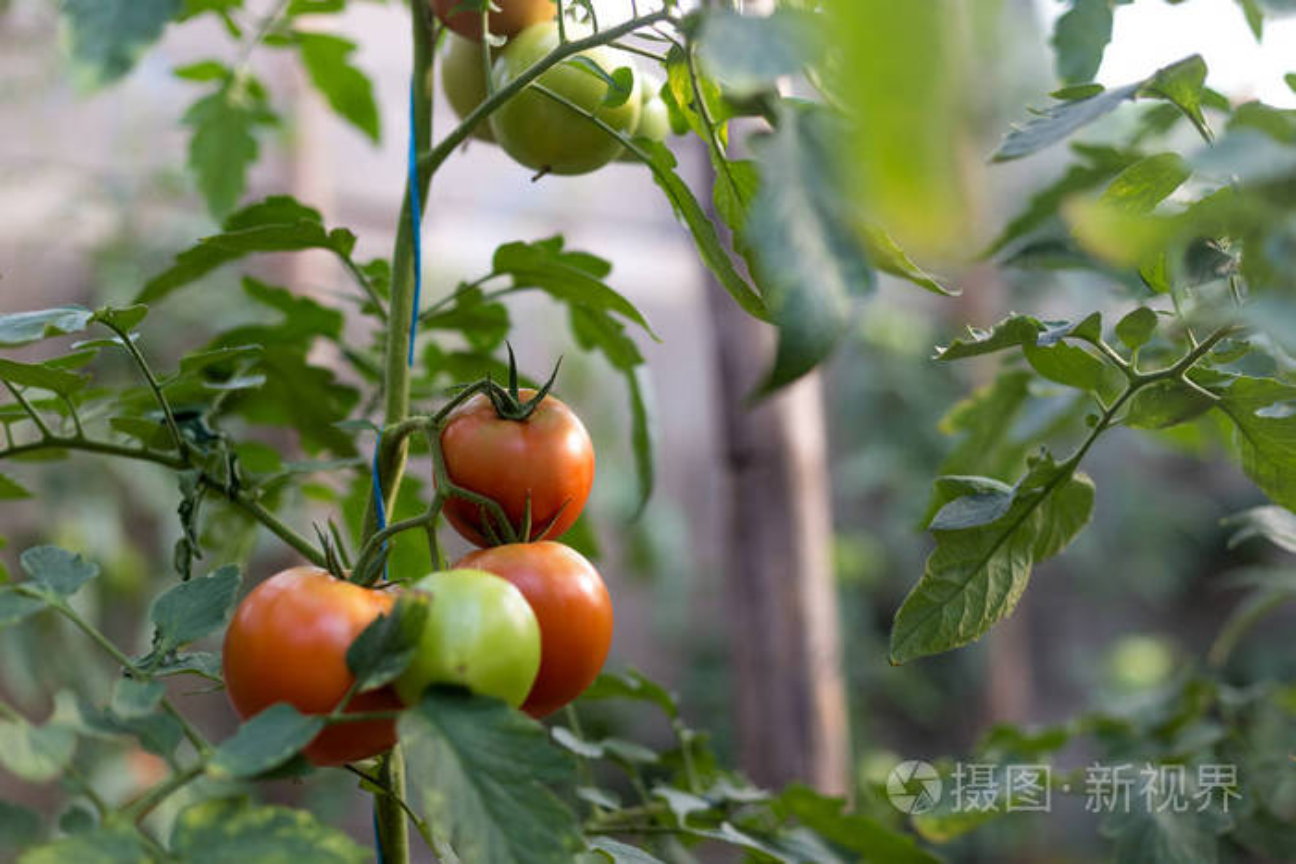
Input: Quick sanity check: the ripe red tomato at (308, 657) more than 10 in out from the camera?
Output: yes
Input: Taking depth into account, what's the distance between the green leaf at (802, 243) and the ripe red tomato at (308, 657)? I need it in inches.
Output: about 9.1 in
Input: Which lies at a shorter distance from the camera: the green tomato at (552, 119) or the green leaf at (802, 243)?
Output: the green leaf
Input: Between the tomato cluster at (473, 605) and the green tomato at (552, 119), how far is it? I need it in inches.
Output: about 9.5 in
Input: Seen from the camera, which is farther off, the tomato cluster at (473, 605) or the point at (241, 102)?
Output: the point at (241, 102)
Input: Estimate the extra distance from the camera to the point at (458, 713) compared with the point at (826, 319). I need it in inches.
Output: about 3.8 in
